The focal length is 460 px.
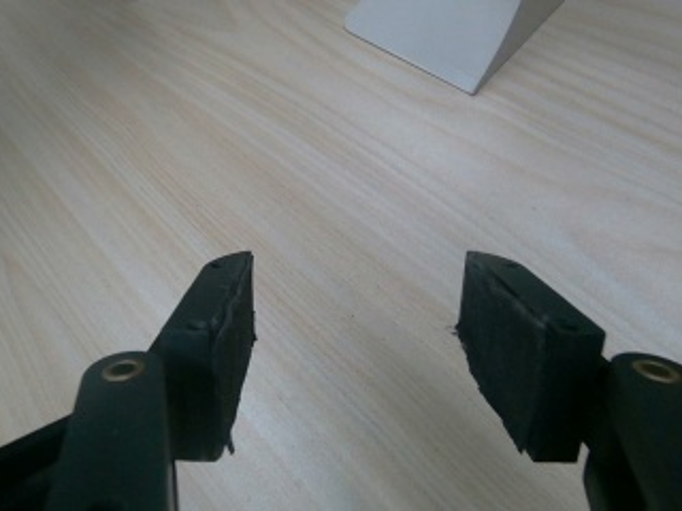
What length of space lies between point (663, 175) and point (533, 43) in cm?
8.2

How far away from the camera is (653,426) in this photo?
58 millimetres

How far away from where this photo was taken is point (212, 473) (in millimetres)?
167

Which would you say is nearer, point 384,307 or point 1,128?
point 384,307

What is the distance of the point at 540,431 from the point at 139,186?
20.8 centimetres

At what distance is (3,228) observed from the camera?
9.00 inches

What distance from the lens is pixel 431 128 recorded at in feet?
0.68

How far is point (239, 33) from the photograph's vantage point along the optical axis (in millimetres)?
253

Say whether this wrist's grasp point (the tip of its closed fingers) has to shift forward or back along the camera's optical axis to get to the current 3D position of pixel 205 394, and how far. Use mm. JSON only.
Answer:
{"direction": "back", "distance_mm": 39}

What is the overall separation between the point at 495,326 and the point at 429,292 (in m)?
0.09

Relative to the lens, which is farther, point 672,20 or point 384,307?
point 672,20

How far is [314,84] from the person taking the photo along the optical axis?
9.01 inches

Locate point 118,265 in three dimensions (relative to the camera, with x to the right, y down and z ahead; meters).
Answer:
(-0.103, 0.004, 0.208)

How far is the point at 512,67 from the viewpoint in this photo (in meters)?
0.21

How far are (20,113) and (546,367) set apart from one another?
0.31 m

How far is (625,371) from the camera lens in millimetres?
67

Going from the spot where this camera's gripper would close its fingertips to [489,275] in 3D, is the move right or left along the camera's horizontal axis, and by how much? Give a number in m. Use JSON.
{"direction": "right", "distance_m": 0.025}

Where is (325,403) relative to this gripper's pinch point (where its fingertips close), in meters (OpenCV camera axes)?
(-0.009, 0.046, 0.058)

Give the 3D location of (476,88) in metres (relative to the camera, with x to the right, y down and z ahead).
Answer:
(0.059, -0.074, 0.207)

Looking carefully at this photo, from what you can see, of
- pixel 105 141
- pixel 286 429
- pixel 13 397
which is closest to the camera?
pixel 286 429

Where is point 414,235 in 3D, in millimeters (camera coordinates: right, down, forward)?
(29, -8, 189)

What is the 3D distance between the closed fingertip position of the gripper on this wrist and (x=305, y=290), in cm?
7.8

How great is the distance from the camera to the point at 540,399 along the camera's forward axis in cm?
7.4

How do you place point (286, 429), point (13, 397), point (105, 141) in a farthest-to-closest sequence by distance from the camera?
1. point (105, 141)
2. point (13, 397)
3. point (286, 429)

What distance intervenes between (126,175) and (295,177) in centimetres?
9.0

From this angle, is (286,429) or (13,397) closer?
(286,429)

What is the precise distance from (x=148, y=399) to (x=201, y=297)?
2.5 centimetres
